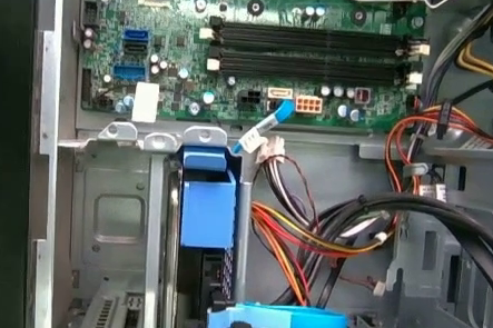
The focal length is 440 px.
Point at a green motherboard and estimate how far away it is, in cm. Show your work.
Pixel: (215, 1)
Edge pixels: (84, 0), (424, 14)
Size in pixels = √((424 − 84)² + (14 − 0)²) = 340 px
True size ≈ 24.3 cm
Distance = focal length × true size ÷ size in pixels = 440 × 24.3 ÷ 340 = 31.4 cm
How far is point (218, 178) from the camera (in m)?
0.18
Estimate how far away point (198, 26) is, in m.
0.31
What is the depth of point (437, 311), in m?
0.29
